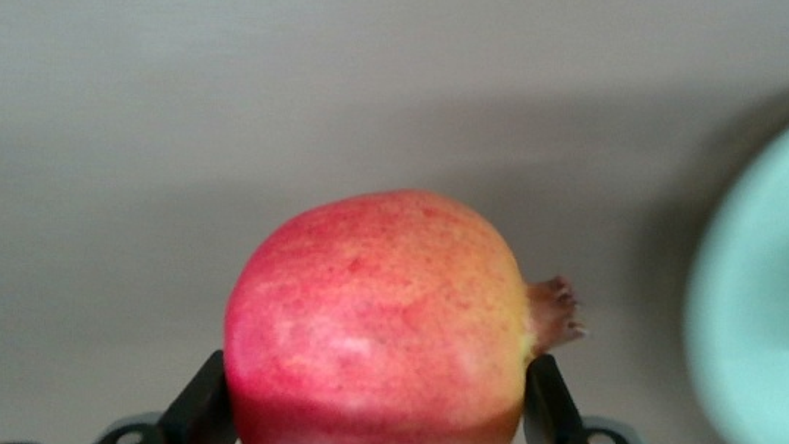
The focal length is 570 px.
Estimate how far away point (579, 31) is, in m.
0.266
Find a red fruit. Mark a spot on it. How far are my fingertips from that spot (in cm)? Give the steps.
Where the fingertips would meet: at (388, 374), depth ≈ 16.4 cm
Red fruit: at (387, 327), depth ≈ 11.6 cm
Ahead = object depth - fingertip depth = 11.6 - 16.4 = -4.8 cm
Right of the fingertips ≈ 0.3 cm
Down from the fingertips ≈ -2.7 cm
Total distance = sqrt(ahead^2 + right^2 + down^2) = sqrt((-4.8)^2 + 0.3^2 + (-2.7)^2) = 5.5 cm
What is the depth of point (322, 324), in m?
0.117
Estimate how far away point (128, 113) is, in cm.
27.6
